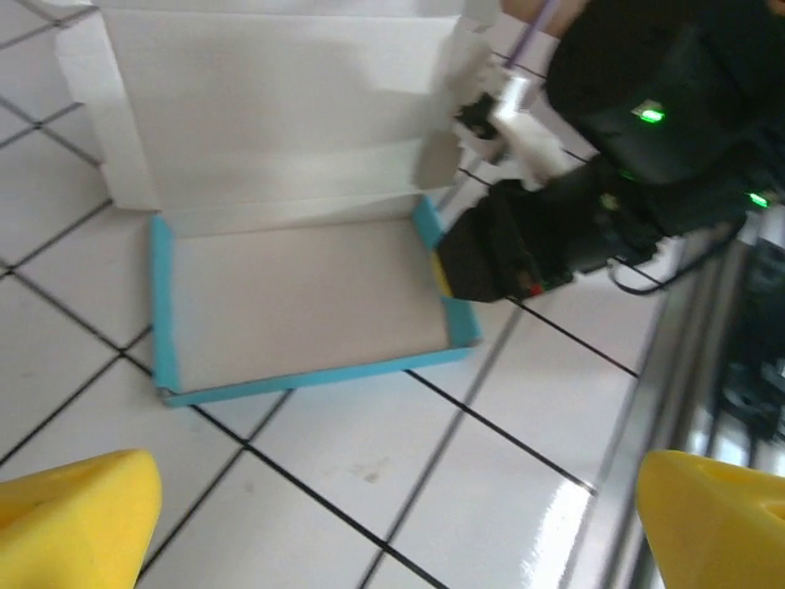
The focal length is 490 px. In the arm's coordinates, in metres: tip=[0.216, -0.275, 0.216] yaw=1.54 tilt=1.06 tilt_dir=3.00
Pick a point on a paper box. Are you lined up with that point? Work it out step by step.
Paper box: at (282, 138)
Where the gripper would land, going straight down: (325, 567)
Offset right in the picture: about -0.050 m
Offset up in the picture: about 0.233 m
Picture right, in the arm's axes = (cos(yaw), sin(yaw)) = (cos(1.54), sin(1.54)) = (0.031, 1.000)
Picture up, in the arm's axes = (-sin(yaw), cos(yaw)) = (-1.000, 0.031)
Move = offset right * picture right + offset up * picture up = -0.050 * (0.031, 1.000) + 0.233 * (-1.000, 0.031) = (-0.235, -0.043) m
Goal = tip + move = (0.216, -0.275) + (-0.235, -0.043) = (-0.019, -0.318) m
Length of the move = sqrt((-0.235)^2 + (-0.043)^2) = 0.239 m
Lined up (within 0.02 m)? 0.239 >= 0.02, so no
